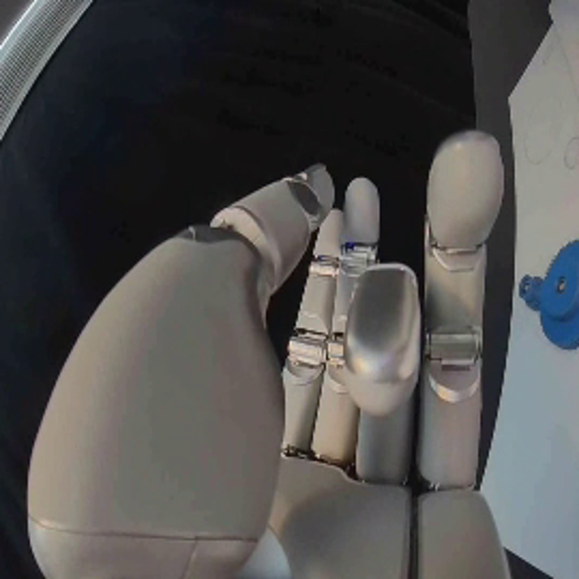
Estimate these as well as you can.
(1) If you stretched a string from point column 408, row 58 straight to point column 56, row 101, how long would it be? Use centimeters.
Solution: 114.4 cm
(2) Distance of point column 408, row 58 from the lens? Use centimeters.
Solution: 68.7 cm
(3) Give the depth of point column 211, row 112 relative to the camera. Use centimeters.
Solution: 66.2 cm
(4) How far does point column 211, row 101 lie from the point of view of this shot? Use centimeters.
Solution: 66.9 cm
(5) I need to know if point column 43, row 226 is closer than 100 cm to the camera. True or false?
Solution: true
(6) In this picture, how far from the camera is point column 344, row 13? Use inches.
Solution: 28.8 in
